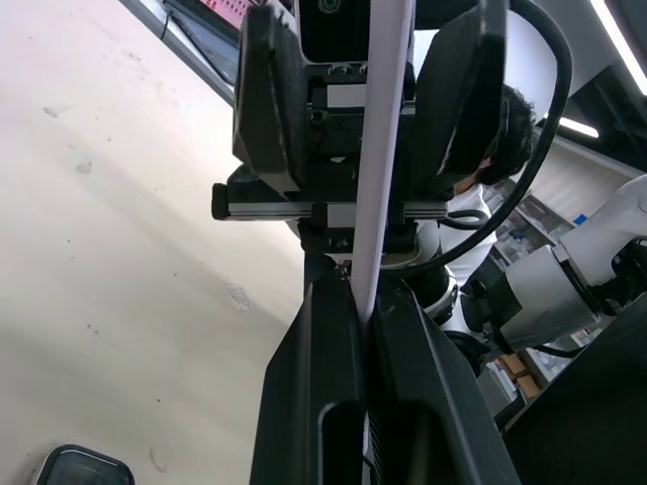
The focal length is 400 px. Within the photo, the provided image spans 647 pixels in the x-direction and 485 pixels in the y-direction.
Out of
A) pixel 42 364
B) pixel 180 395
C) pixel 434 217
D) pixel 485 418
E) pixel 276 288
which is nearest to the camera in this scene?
pixel 485 418

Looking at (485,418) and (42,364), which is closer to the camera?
(485,418)

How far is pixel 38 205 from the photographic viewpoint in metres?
0.212

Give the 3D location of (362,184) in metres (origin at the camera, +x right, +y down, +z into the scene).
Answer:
(0.008, -0.009, 0.066)

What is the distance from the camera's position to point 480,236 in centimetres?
20.6

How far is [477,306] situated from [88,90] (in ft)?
1.197

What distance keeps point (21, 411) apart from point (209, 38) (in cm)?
92.7

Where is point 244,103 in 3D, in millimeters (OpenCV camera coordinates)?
(-12, -24, 68)

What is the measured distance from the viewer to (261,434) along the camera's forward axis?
0.058 metres

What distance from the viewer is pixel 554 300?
0.900 ft

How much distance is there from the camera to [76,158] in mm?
260

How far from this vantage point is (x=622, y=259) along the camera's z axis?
252mm

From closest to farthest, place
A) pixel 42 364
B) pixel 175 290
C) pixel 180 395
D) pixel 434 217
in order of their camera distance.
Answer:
pixel 434 217, pixel 42 364, pixel 180 395, pixel 175 290

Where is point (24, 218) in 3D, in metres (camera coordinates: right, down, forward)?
(-0.148, -0.011, 0.200)

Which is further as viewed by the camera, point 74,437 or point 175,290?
point 175,290

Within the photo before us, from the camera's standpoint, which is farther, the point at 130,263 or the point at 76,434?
the point at 130,263

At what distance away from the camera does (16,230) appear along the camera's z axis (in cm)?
19.2

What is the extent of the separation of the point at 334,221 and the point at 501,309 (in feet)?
0.749

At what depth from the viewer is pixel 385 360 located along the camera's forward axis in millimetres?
62

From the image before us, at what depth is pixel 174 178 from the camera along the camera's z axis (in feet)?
1.116

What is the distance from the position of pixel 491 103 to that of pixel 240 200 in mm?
86

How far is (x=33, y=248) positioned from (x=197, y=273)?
0.103 meters

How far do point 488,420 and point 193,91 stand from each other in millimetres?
551
